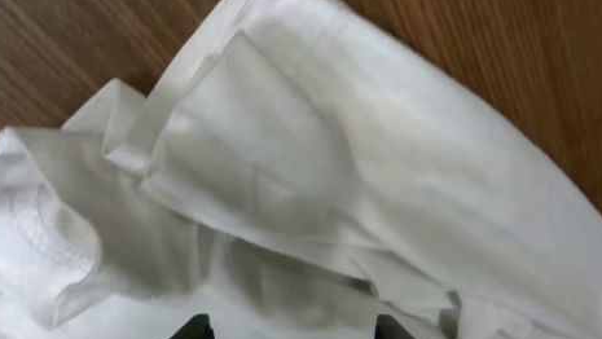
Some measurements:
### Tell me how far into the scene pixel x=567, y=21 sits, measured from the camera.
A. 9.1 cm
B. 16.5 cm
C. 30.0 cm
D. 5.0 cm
B. 16.5 cm

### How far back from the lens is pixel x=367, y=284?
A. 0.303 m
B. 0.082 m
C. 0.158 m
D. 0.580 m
C. 0.158 m

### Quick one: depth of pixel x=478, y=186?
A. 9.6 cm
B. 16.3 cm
B. 16.3 cm

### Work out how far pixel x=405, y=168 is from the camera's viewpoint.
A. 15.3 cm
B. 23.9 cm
A. 15.3 cm

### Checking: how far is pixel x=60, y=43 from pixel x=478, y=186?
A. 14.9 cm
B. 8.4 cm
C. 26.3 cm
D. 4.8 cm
A. 14.9 cm

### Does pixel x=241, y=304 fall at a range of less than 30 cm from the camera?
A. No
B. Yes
B. Yes

